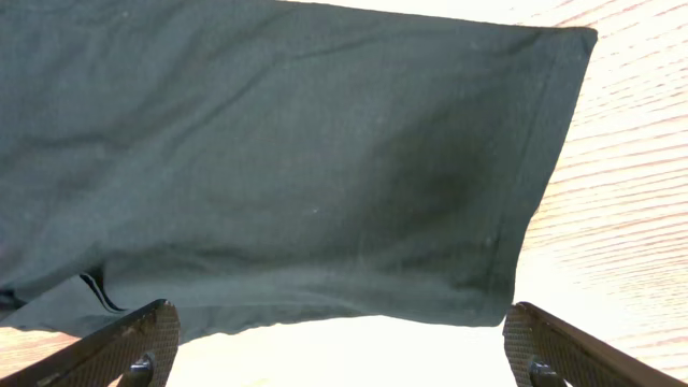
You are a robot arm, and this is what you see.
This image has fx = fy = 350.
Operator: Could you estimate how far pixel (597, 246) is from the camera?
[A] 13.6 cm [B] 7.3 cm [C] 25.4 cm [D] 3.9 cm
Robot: C
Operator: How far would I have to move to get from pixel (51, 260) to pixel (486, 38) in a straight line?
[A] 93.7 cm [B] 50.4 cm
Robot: B
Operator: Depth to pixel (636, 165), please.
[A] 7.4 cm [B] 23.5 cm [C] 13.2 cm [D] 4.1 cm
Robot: B
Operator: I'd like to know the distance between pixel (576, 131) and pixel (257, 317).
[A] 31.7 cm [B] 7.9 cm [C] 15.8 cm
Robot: A
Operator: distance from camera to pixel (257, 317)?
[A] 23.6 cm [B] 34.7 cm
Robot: B
